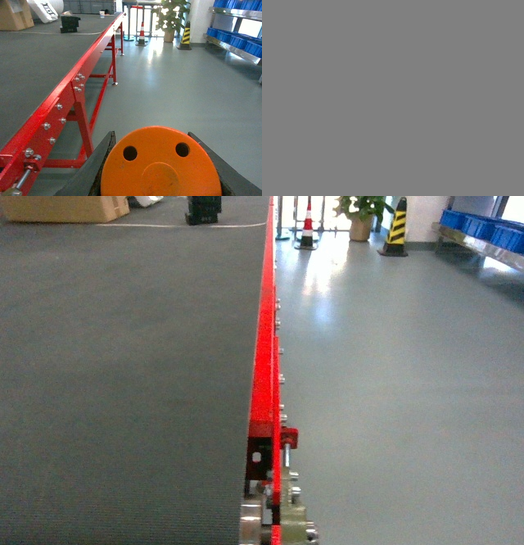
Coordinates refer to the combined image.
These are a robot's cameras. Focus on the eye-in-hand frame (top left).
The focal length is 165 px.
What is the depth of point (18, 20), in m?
1.43
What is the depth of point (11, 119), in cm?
42.2
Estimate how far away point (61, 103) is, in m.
0.54
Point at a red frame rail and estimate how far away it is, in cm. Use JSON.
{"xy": [82, 78], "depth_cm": 76.3}
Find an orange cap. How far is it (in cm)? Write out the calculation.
Pixel: (160, 164)
Edges: (105, 161), (211, 161)
Size in the image = 211 - 105 = 106 px
Real size ~ 4.2 cm
Distance = focal length * real size / size in the image = 165 * 4.2 / 106 = 6.5 cm
